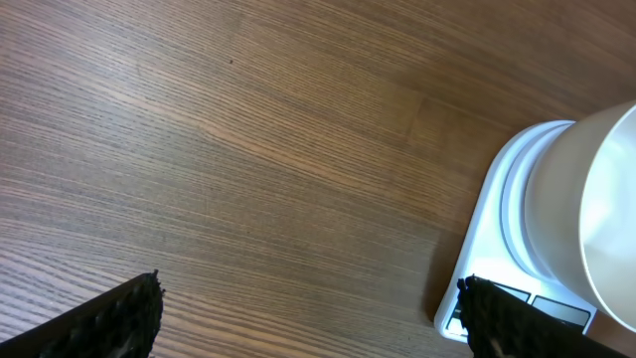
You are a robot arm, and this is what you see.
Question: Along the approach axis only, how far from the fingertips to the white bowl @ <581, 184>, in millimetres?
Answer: The white bowl @ <581, 184>: 104 millimetres.

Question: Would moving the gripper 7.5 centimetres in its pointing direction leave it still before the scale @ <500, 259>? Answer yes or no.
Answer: Yes

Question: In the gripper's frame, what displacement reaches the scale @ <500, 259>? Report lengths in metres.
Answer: Go 0.158 metres to the right, 0.111 metres down and 0.149 metres forward.

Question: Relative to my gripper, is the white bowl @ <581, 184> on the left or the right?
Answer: Looks like right.

